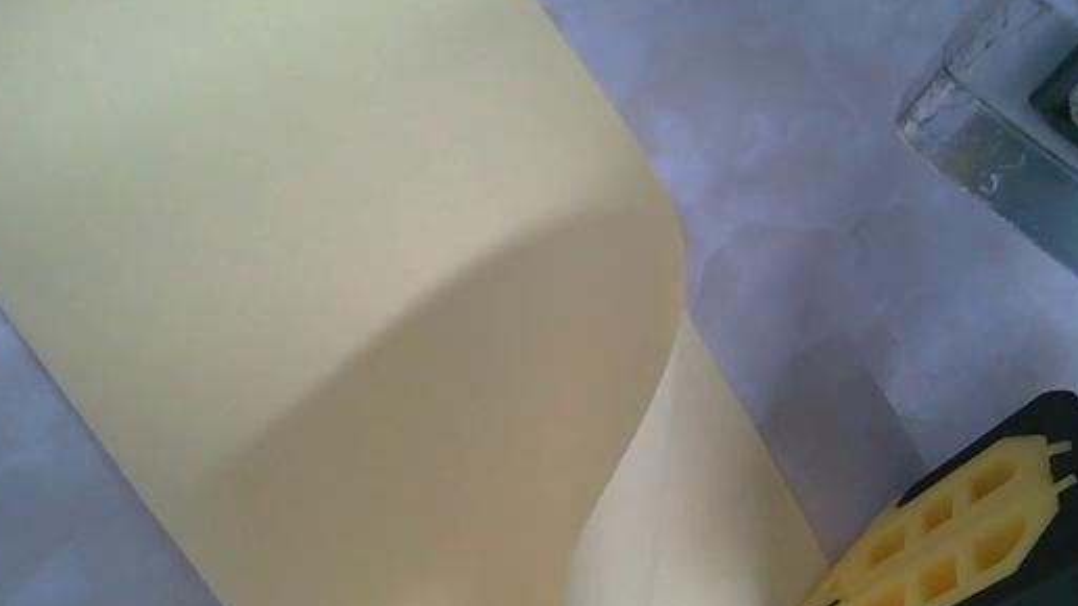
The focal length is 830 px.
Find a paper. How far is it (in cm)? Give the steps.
Position in the image: (289, 180)
Opposite edges: (80, 410), (568, 50)
Apparent size = sqrt((568 - 80)^2 + (410 - 50)^2) = 606 px
True size: about 10.5 cm
Distance = focal length * true size / apparent size = 830 * 10.5 / 606 = 14.4 cm
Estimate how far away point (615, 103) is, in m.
0.157
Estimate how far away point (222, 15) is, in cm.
13.0
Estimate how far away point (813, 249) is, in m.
0.174
